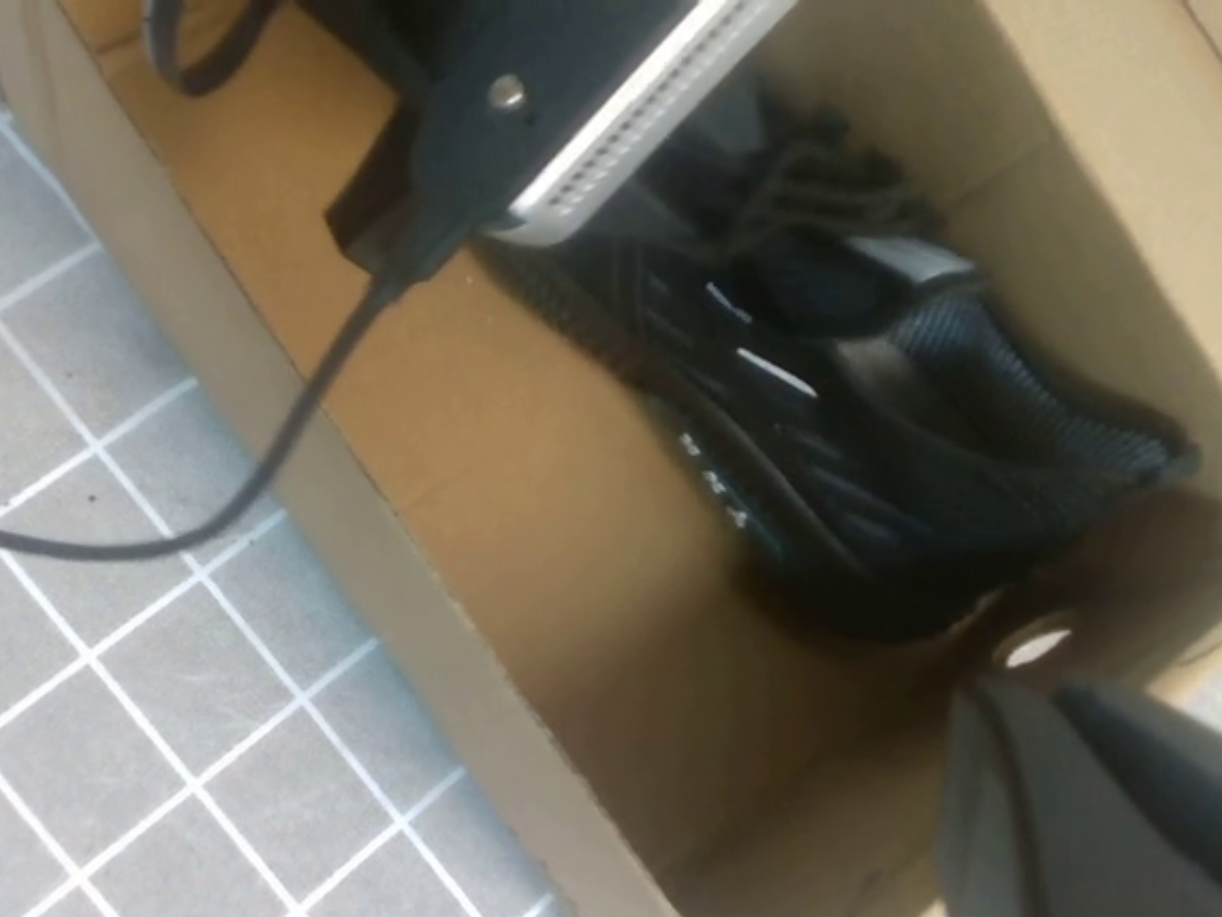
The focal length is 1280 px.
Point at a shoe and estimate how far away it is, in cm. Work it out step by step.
Pixel: (898, 458)
Opposite edges: (701, 479), (951, 252)
Span in the image = √((951 - 701)² + (479 - 252)²) = 338 px
Real span ≈ 10.5 cm
Depth = focal length · real span / span in the image = 1280 · 10.5 / 338 = 39.8 cm
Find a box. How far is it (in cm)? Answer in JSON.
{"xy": [714, 770], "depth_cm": 41.6}
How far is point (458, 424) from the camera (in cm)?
41.0
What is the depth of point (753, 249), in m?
0.356
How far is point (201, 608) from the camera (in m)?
0.387
